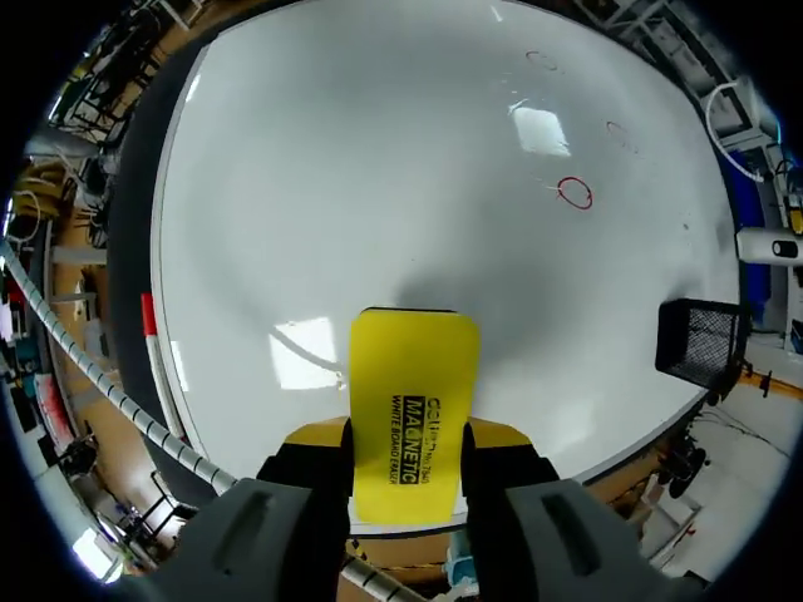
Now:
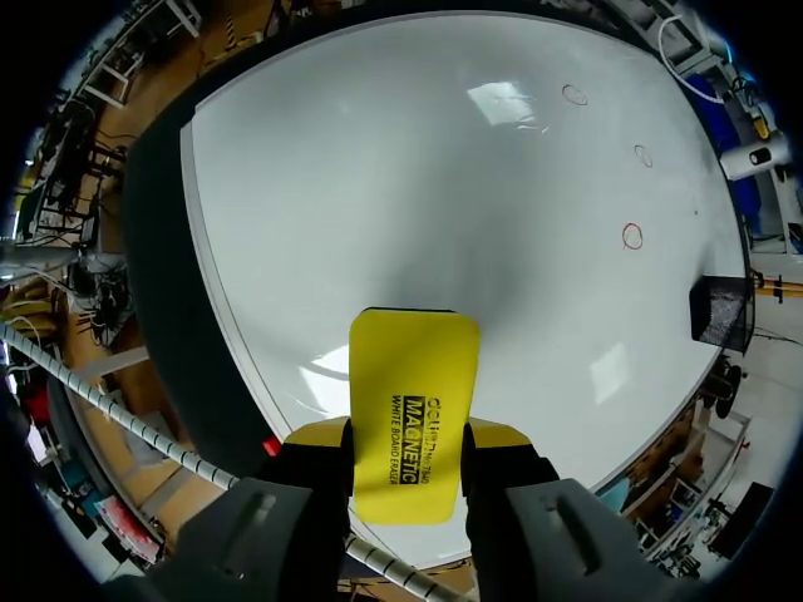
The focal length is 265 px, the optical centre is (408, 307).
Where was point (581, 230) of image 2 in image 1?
[492, 156]
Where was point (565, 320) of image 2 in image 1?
[440, 241]
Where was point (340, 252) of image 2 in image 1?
[246, 137]
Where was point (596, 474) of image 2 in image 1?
hidden
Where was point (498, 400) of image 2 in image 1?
[330, 310]
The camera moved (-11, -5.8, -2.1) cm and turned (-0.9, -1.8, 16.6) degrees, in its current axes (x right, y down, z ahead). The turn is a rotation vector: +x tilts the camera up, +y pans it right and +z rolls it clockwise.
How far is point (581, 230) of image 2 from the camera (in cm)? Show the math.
In image 1: (492, 156)
Lens distortion: too large to triangulate
Estimated depth ≈ 17.4 cm
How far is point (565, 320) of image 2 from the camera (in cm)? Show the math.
In image 1: (440, 241)
Lens distortion: too large to triangulate
Estimated depth ≈ 17.9 cm
